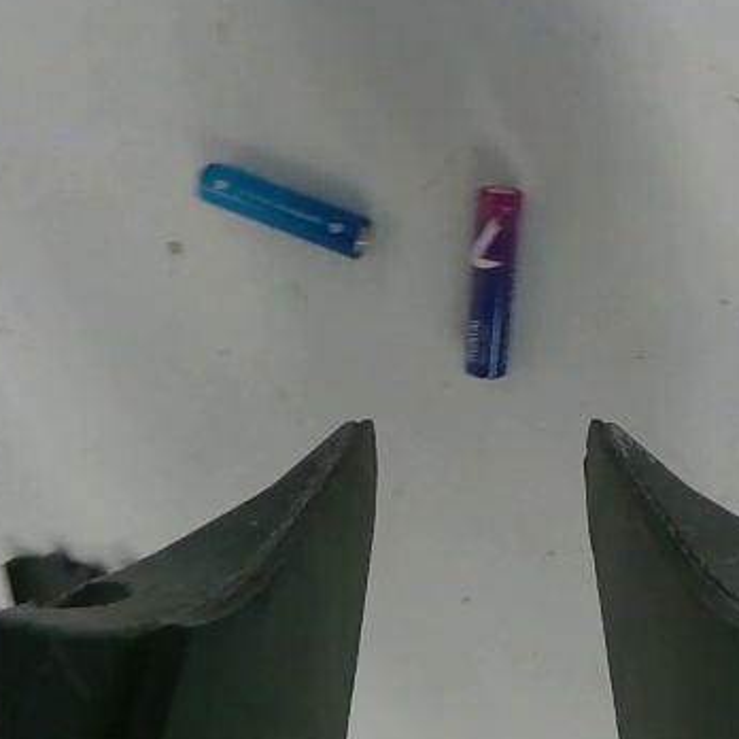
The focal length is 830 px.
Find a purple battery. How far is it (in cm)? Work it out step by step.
Pixel: (493, 281)
Edges: (483, 379), (500, 188)
Size in the image = sqrt((500 - 483)^2 + (379 - 188)^2) = 192 px
Actual size: about 4.4 cm
Distance = focal length * actual size / size in the image = 830 * 4.4 / 192 = 19.0 cm
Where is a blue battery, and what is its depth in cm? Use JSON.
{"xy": [283, 213], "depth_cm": 19.6}
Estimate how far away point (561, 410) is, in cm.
20.1
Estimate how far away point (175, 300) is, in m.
0.223
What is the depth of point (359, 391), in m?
0.215
